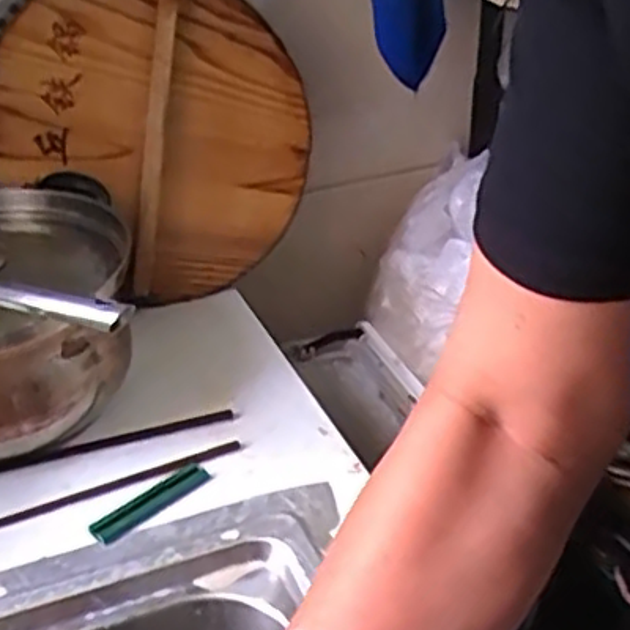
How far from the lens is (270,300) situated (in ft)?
3.697

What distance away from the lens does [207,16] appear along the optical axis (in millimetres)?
850

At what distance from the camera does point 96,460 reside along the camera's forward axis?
67.2cm

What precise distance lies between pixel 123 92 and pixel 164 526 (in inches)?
16.63

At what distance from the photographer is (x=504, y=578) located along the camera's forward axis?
1.128ft

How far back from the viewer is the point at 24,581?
1.862 feet

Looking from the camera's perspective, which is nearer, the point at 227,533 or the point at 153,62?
the point at 227,533

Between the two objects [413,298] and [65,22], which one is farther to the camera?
[413,298]

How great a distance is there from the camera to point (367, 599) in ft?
1.083

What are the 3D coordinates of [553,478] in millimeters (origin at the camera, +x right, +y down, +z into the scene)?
(96, 66, 362)

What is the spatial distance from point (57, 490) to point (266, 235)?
0.359m

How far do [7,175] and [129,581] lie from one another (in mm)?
405

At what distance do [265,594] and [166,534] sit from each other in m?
0.083

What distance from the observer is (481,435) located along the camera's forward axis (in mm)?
361

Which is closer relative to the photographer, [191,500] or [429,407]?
[429,407]

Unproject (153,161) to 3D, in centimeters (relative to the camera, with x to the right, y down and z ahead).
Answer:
(-15.1, -14.3, 84.1)

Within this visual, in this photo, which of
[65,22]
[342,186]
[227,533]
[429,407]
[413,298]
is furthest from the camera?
[342,186]

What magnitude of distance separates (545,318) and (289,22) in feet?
2.201

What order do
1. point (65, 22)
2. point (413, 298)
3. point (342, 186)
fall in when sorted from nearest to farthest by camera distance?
point (65, 22), point (413, 298), point (342, 186)

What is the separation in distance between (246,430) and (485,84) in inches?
21.43

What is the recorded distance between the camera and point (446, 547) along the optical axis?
34.0 centimetres

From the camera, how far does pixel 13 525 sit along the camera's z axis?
614mm

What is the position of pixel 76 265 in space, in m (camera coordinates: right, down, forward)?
(-0.204, -0.042, 0.762)
